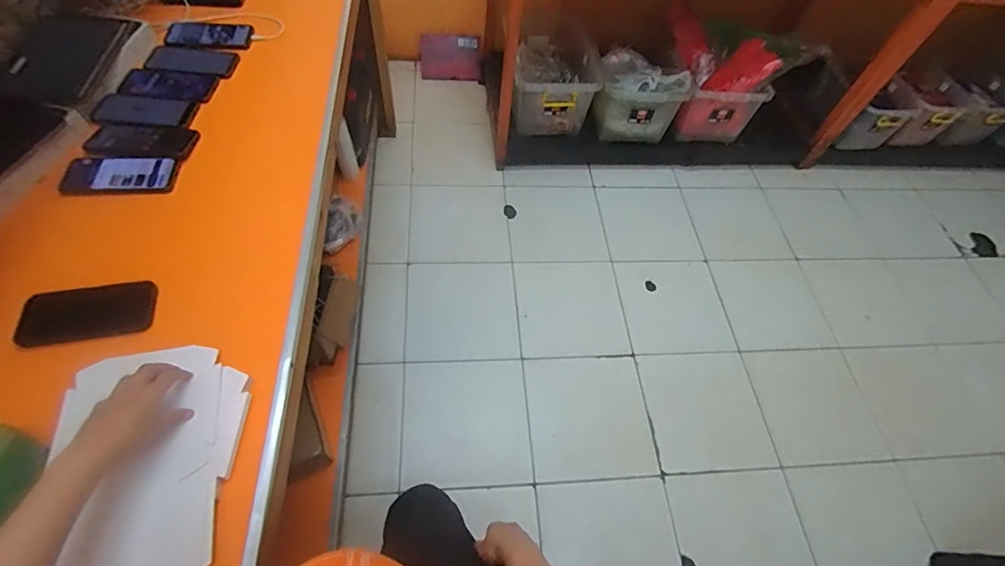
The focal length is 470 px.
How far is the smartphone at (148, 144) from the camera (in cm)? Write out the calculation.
Edges: (86, 140), (195, 145)
Real size across the line of sight ≈ 19.8 cm
Size in the image = √((195 - 86)² + (145 - 140)²) = 109 px
Depth = focal length · real size / size in the image = 470 · 19.8 / 109 = 85.4 cm
